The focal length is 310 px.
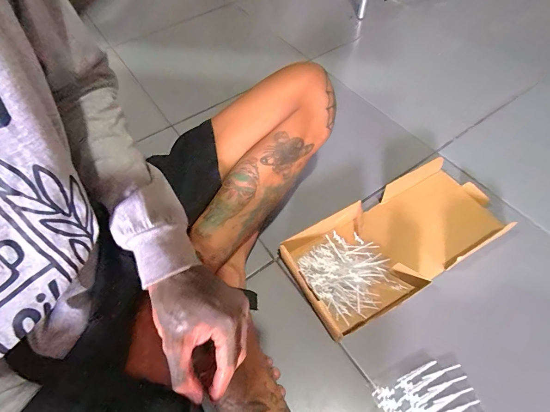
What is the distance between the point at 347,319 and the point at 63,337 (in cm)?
35.4

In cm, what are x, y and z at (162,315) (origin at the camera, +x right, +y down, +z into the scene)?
(-10.7, 10.5, 29.9)

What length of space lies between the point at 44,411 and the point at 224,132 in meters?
0.38

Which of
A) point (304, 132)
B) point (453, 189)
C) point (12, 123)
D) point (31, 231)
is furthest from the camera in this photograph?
point (453, 189)

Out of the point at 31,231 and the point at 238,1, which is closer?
the point at 31,231

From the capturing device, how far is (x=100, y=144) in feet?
1.12

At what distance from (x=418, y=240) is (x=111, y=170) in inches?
18.31

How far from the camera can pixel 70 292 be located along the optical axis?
1.044 feet

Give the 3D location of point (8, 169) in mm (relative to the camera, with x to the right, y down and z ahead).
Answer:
(-190, -26, 224)

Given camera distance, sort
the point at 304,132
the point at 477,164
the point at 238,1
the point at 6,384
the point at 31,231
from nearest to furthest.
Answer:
1. the point at 31,231
2. the point at 6,384
3. the point at 304,132
4. the point at 477,164
5. the point at 238,1

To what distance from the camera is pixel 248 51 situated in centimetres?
167.7

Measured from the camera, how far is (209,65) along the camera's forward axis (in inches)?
65.78

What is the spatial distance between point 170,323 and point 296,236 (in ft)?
0.81

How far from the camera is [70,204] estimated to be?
261mm

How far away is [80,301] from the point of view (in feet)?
1.06

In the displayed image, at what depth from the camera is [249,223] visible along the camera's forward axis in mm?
450

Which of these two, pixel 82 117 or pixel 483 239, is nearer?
pixel 82 117

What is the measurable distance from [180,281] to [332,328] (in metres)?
0.24

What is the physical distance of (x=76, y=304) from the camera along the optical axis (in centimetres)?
31.9

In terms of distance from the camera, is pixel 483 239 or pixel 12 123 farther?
pixel 483 239

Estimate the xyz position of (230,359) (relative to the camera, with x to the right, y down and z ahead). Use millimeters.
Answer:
(-42, 146, 297)

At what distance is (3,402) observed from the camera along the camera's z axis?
0.28m

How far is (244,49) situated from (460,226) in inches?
59.87
